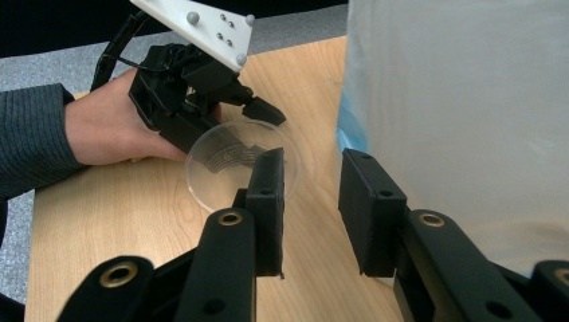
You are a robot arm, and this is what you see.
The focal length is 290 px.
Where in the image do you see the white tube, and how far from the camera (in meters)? I don't see any white tube in this image.
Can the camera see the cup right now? yes
